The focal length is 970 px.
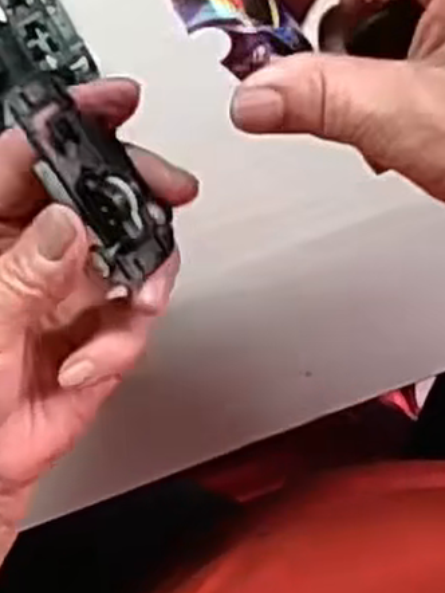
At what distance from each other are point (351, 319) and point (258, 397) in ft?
0.170

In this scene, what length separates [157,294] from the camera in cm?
31.3

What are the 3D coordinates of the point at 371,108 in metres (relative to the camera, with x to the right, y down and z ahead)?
(0.040, -0.049, 0.270)

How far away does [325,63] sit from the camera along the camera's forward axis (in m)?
0.275

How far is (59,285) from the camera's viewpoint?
29.5 centimetres

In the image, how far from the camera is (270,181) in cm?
41.1

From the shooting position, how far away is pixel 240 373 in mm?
412

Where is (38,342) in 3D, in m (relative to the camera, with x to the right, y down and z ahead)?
(-0.063, 0.016, 0.337)

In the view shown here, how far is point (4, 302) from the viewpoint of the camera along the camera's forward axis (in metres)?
0.297

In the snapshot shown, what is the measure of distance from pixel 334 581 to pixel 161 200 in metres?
0.140

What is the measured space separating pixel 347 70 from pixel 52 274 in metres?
0.102

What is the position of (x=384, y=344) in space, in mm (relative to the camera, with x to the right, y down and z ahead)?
(67, 20, 404)

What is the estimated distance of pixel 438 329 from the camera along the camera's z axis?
15.61 inches

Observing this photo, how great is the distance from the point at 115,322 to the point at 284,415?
11.4 cm

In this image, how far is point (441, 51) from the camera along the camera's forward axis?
0.874 feet

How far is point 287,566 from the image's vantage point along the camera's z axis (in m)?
0.353
